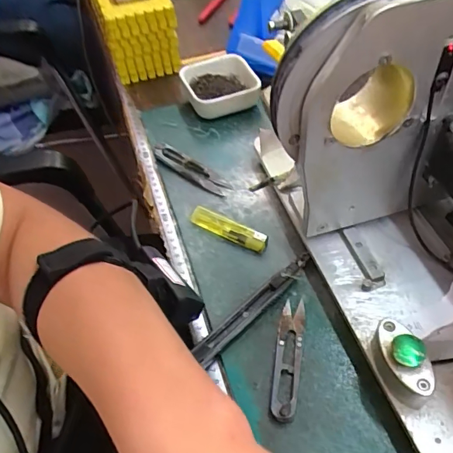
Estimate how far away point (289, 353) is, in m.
0.346
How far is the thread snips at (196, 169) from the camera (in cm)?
48.0
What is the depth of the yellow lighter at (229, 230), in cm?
42.8
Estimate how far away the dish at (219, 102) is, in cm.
54.6
